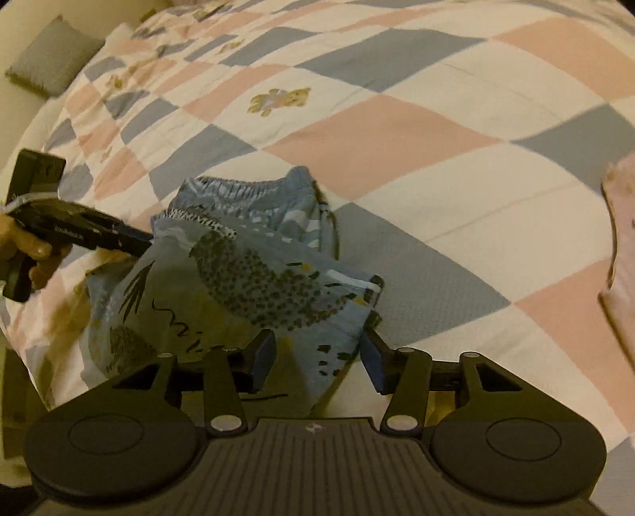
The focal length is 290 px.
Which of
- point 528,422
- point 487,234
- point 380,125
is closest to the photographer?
point 528,422

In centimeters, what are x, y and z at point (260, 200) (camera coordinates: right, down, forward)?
(-4.0, -5.2, 21.9)

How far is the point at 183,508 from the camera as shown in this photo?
3.2cm

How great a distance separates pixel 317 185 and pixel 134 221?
0.860 feet

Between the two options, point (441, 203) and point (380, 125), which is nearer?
point (441, 203)

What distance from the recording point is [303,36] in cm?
37.5

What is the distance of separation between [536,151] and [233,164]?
290mm

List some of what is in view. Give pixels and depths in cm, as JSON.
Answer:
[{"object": "shorts", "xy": [238, 278], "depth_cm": 19.6}, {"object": "elastic waistband", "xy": [246, 185], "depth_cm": 23.1}]

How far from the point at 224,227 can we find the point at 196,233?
2.7 cm

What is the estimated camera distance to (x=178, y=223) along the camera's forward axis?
0.767 feet

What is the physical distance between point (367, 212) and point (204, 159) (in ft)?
0.753

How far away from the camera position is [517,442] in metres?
0.040

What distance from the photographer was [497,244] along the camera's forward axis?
160 mm

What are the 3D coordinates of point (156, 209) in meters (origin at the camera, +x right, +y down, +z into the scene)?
(-0.190, -0.071, 0.318)

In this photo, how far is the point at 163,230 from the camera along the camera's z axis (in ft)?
0.790

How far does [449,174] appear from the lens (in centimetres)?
19.5

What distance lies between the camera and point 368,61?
0.274 metres

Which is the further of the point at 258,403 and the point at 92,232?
the point at 92,232
